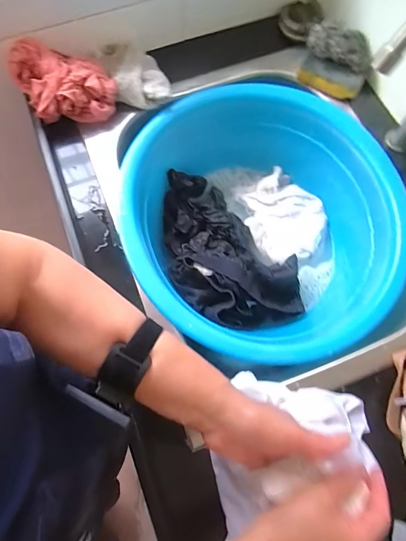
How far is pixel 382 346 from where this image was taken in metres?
0.48

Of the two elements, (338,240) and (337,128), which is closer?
(337,128)

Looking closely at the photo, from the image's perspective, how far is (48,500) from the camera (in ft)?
0.95

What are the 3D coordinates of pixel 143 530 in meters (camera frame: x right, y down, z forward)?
(-0.149, 0.653, 0.855)

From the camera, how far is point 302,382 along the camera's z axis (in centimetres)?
45.1

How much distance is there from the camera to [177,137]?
0.63 metres

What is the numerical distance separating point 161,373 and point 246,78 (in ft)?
1.82

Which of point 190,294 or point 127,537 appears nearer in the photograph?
point 190,294

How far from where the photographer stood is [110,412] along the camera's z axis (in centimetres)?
28.9

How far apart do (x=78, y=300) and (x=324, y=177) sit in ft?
1.85

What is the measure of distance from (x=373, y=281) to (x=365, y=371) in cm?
14.5

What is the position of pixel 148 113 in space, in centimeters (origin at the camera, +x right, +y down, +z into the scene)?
(-9.3, -26.8, 58.3)

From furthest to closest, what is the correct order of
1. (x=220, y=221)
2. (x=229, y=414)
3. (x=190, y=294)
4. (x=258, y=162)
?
(x=258, y=162) > (x=220, y=221) > (x=190, y=294) > (x=229, y=414)

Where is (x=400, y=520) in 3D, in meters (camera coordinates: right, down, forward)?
(0.231, 0.292, 0.398)

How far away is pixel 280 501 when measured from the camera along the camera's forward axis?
318 mm

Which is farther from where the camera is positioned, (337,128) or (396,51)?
(337,128)

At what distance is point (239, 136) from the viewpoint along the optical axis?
669 mm

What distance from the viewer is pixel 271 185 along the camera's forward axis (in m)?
0.69

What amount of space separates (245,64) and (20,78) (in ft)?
1.25

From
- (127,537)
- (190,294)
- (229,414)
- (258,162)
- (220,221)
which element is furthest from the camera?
(127,537)

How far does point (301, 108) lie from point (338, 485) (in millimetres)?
555

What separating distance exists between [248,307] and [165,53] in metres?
0.50

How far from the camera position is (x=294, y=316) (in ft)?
2.04
